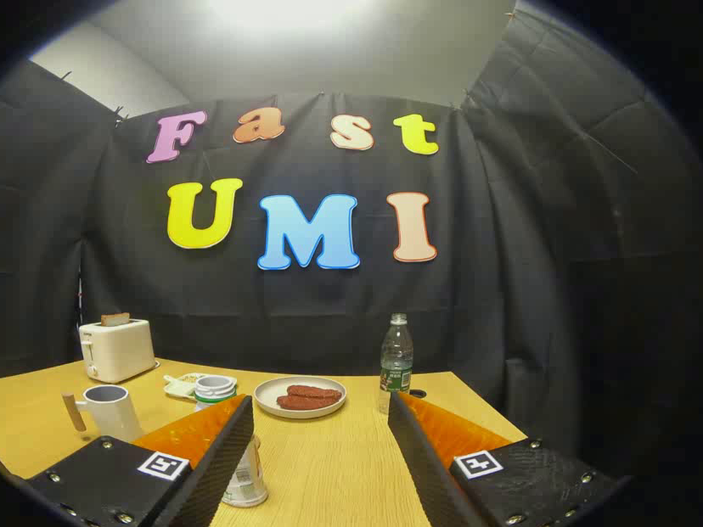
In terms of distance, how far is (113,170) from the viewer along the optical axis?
95.0 centimetres

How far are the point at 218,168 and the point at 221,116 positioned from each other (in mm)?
380

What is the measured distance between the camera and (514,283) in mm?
810

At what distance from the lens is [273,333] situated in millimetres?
892

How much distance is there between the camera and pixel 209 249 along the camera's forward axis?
928 millimetres

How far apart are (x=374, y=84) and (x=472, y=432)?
1576 mm

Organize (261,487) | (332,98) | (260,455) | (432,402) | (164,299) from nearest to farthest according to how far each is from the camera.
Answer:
(261,487) < (260,455) < (432,402) < (164,299) < (332,98)

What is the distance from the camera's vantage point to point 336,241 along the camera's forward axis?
3.134 ft

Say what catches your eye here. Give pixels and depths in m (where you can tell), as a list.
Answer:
- white toaster [117,349]: 0.484 m
- white cup [111,411]: 0.215 m
- small dish [181,385]: 0.506 m
- clear water bottle [396,361]
- small bottle [245,481]: 0.173 m

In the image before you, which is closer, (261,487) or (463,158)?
(261,487)

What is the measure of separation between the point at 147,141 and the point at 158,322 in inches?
41.50

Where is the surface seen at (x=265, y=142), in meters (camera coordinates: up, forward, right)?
(0.589, 1.017, -0.340)

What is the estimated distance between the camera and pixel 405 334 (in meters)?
0.481

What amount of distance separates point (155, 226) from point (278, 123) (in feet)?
2.386

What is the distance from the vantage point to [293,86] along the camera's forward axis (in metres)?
1.137

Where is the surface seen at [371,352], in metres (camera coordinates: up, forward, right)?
(-0.346, 0.904, 0.073)

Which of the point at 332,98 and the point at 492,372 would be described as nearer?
the point at 492,372

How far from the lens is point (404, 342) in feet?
1.558
